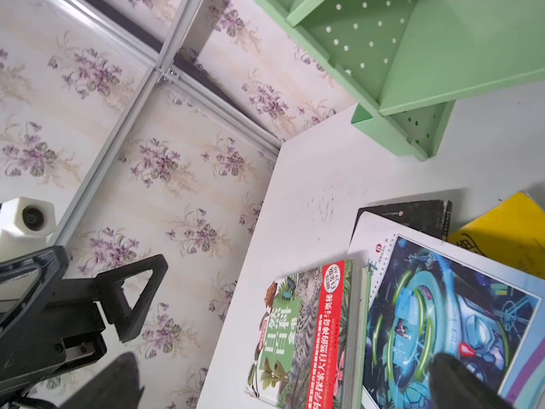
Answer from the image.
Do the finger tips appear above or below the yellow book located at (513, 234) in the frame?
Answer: In the frame, the finger tips are below the yellow book located at (513, 234).
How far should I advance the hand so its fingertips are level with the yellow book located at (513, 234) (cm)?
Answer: About 18.7 centimeters.
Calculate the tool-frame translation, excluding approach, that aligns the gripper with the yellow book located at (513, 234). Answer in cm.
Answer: The sideways and vertical offset from the gripper's axis to the yellow book located at (513, 234) is 22.9 centimeters right and 7.2 centimeters down.
